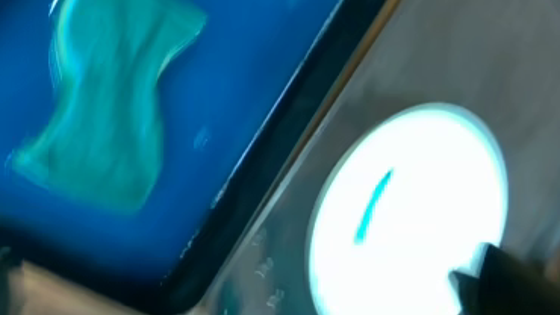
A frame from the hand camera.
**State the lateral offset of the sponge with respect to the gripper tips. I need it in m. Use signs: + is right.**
-0.070

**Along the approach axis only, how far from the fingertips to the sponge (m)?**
0.160

